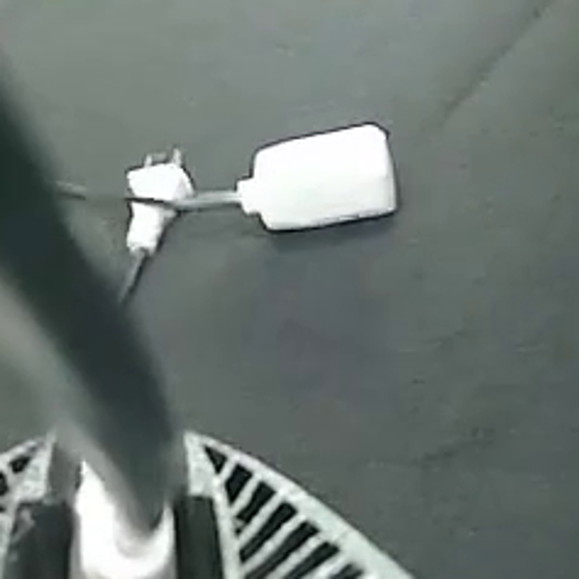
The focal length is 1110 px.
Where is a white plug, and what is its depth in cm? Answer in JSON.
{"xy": [326, 179], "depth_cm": 39.0}
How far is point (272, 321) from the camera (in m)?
0.363
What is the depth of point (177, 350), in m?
0.370
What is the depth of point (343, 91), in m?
0.454
